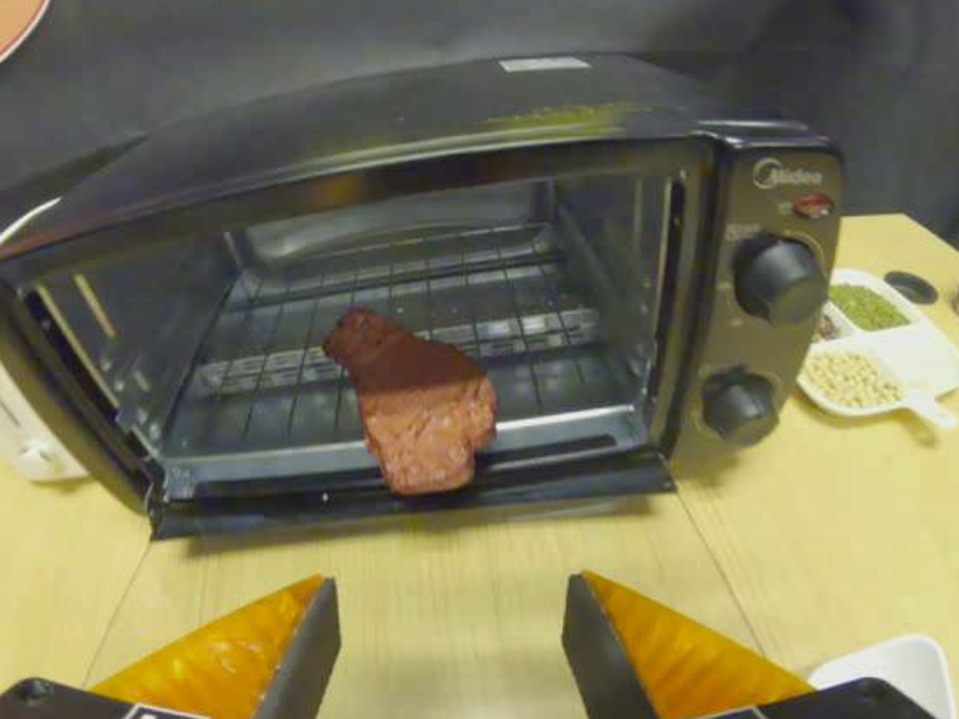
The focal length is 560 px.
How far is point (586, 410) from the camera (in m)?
0.266
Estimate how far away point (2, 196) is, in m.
0.409
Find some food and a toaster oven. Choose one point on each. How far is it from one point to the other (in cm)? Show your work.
Food: pixel (414, 402), depth ≈ 24.1 cm
Toaster oven: pixel (446, 306), depth ≈ 35.4 cm
Gap across the image ≈ 6.2 cm
Depth gap = 35.4 − 24.1 = 11.3 cm
Straight-line distance = √(gap across the image² + depth gap²) = √(6.2² + 11.3²) = 12.9 cm
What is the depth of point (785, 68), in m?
0.455
